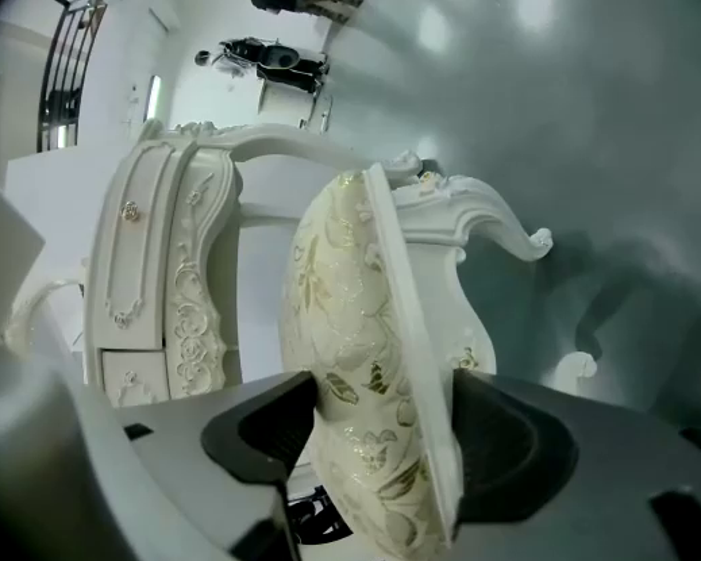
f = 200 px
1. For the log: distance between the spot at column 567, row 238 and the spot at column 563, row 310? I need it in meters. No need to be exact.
0.12 meters
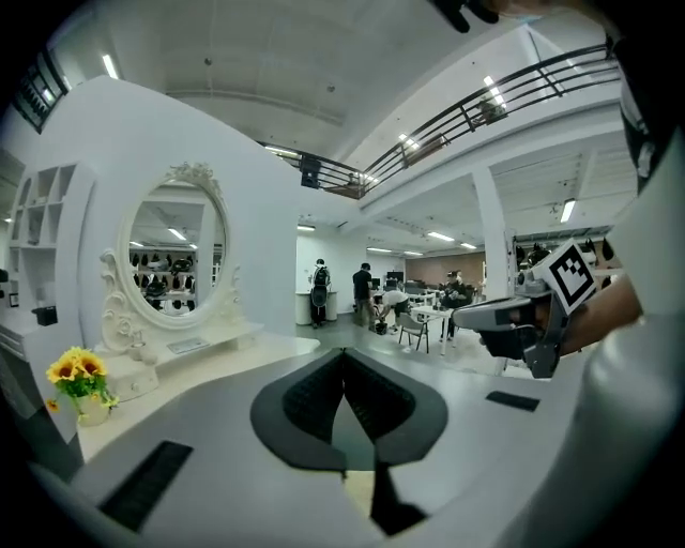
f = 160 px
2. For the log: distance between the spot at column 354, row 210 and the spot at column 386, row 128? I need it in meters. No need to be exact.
2.61 meters
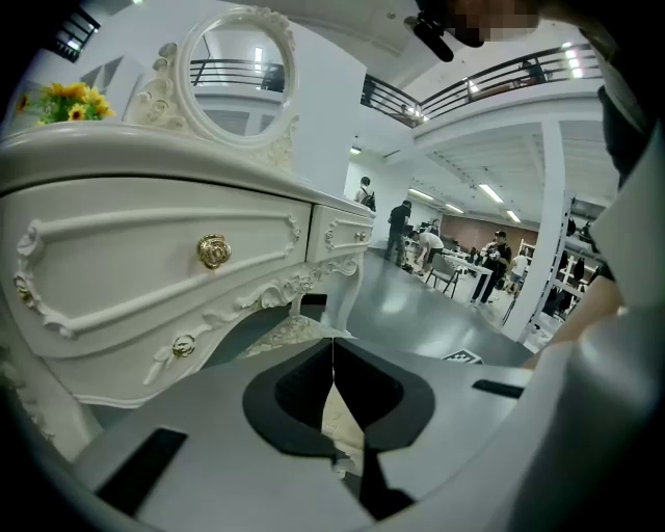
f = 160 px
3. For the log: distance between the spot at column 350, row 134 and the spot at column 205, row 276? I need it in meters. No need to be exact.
1.26 meters
